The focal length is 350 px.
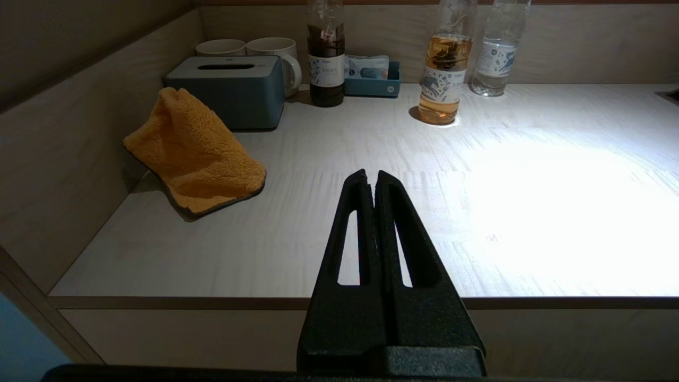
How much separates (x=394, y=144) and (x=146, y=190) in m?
0.349

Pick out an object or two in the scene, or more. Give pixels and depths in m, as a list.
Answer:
- cloth (194,150): 0.396 m
- tea bottle (444,69): 0.519 m

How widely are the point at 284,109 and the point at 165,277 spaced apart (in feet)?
1.242

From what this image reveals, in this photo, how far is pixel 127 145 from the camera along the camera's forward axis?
404 millimetres

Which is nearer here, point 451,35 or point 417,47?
point 451,35

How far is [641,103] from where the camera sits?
2.114 ft

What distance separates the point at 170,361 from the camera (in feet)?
1.241

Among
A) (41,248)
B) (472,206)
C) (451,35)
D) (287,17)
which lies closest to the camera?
(41,248)

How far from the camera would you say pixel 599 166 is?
0.479 metres

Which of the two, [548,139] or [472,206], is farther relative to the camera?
[548,139]

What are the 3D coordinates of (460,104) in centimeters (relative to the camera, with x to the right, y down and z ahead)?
(22.0, -16.9, 63.8)

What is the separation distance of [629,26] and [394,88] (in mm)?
458

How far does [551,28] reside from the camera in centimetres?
64.8

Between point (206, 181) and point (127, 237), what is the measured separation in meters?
0.103

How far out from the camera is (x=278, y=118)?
56.8 centimetres

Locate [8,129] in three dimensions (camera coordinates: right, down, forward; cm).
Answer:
(-27.1, -5.3, 27.6)

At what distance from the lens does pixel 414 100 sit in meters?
0.648

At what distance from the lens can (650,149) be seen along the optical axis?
0.516 meters
